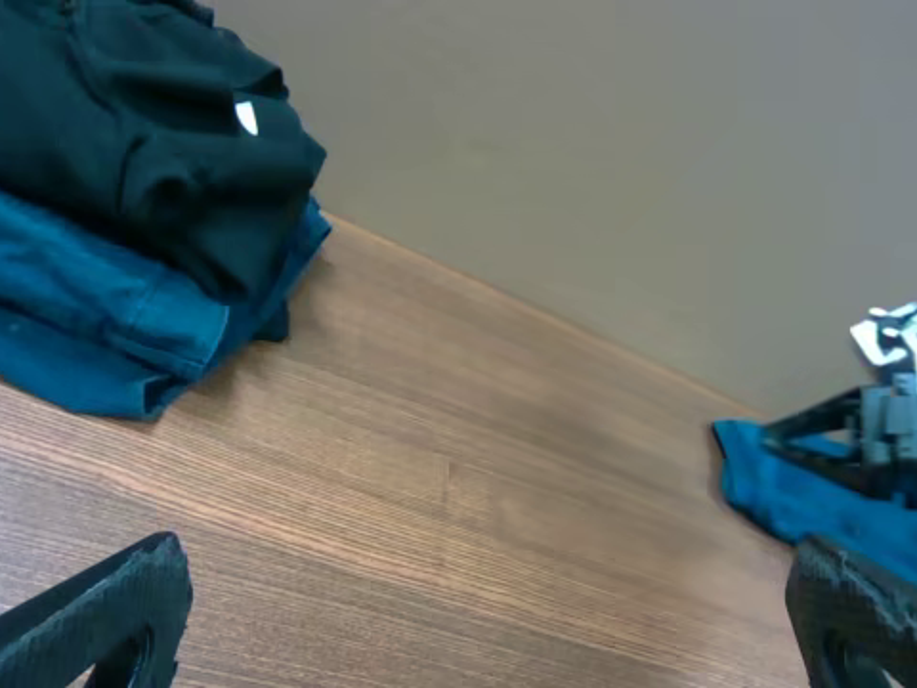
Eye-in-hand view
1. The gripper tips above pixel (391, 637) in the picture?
yes
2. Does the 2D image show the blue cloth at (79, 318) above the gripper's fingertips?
yes
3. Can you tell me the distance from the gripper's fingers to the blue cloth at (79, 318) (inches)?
roughly 10.7 inches
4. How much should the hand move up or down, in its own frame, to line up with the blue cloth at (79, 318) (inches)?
down by 1.6 inches
